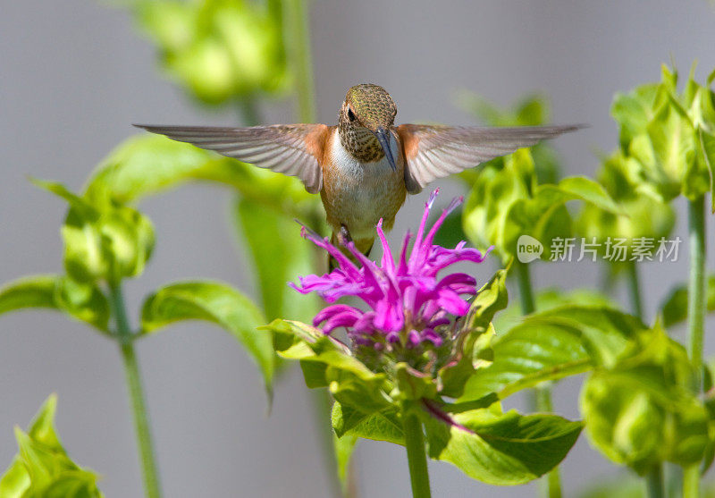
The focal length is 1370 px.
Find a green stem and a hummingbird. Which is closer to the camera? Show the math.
Green stem: at (696, 287), depth: about 31.8 cm
Hummingbird: at (364, 155), depth: about 37.6 cm
Compare the depths: 31.8 < 37.6
Closer: green stem
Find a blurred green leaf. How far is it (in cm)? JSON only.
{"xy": [191, 164], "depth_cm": 39.2}
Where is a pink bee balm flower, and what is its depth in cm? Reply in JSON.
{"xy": [395, 289], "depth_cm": 30.2}
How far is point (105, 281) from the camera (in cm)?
35.1
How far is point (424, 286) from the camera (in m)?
0.30
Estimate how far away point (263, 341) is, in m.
0.34
